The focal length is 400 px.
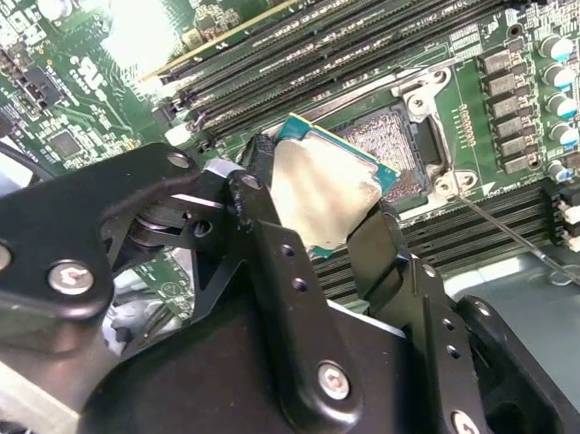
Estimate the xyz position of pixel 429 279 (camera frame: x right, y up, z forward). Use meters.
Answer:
(0.041, -0.018, 0.116)

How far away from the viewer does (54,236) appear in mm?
65

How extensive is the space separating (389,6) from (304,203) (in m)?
0.08

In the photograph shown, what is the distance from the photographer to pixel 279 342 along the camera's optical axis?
66 millimetres

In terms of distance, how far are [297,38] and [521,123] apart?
108mm

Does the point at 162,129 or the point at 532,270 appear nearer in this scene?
the point at 162,129

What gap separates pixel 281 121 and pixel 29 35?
0.358 feet

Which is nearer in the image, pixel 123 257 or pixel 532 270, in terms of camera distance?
pixel 123 257

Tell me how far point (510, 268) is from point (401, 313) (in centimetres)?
15.3

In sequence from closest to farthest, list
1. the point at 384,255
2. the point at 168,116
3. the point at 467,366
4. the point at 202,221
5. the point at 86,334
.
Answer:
the point at 86,334 → the point at 467,366 → the point at 202,221 → the point at 384,255 → the point at 168,116

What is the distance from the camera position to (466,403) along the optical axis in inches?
2.84

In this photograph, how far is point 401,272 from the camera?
122mm

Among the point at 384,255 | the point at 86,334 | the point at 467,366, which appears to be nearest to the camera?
the point at 86,334

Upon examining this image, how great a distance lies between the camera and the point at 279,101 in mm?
172

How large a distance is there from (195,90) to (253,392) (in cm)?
13.8

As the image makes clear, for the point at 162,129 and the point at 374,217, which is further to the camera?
the point at 162,129

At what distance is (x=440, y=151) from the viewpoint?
0.18 m

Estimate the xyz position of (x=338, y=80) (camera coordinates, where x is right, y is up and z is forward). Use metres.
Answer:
(0.020, 0.057, 0.166)

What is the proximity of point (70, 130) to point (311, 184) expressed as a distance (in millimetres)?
121

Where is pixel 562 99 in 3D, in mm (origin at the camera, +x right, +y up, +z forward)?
(116, 50, 166)

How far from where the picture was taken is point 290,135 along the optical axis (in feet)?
0.44

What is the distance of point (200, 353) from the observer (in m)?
0.06

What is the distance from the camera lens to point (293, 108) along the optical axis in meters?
0.17
